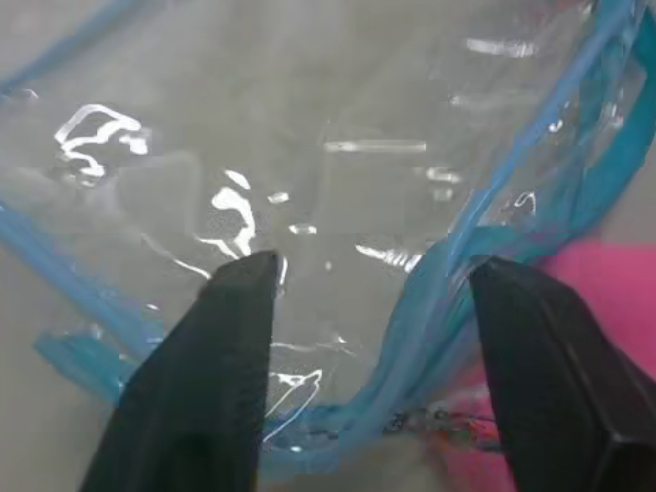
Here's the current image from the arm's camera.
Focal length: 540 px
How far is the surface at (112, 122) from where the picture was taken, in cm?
Around 17.6 cm.

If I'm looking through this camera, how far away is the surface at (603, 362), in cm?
6.5 cm from the camera.

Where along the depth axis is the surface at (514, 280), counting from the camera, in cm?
About 7.9 cm.

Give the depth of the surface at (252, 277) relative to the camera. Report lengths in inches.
Roughly 3.3 in.

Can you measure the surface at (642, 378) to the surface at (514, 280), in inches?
I'd say 0.9 in.

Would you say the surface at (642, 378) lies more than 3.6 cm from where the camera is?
yep

